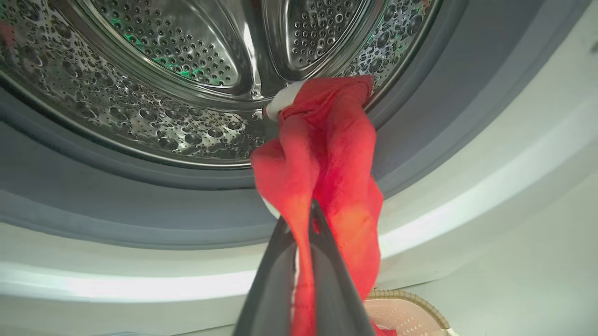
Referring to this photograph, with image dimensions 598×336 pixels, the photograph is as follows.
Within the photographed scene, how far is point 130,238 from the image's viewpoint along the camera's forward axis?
0.388 feet

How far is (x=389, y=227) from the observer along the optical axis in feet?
0.551

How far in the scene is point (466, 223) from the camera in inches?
6.15

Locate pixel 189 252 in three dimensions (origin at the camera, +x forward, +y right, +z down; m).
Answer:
(0.155, -0.076, 0.051)

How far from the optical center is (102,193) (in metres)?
0.116

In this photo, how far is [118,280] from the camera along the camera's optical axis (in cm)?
15.9

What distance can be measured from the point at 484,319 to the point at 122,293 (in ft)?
1.928

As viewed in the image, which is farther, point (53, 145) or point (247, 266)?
point (247, 266)

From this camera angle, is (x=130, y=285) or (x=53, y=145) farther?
(x=130, y=285)

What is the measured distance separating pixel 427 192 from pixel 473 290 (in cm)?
48.6

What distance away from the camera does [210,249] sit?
15.7 cm

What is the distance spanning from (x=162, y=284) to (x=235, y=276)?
0.054 meters

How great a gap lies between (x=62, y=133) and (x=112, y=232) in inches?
2.53

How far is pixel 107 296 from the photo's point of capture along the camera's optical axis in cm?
15.7

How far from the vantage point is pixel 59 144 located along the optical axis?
11.6 centimetres

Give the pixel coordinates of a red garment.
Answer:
(327, 154)

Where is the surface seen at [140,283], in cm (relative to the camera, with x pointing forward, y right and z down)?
(16.5, -11.9, 7.8)
